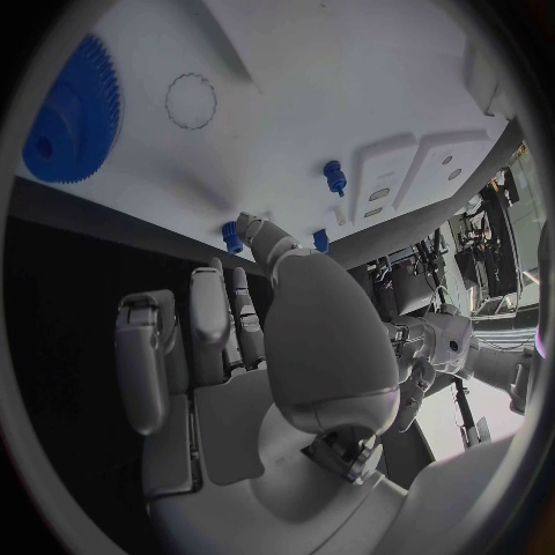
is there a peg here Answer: Yes.
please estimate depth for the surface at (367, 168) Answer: Around 9.5 cm.
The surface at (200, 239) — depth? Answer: Around 14.7 cm.
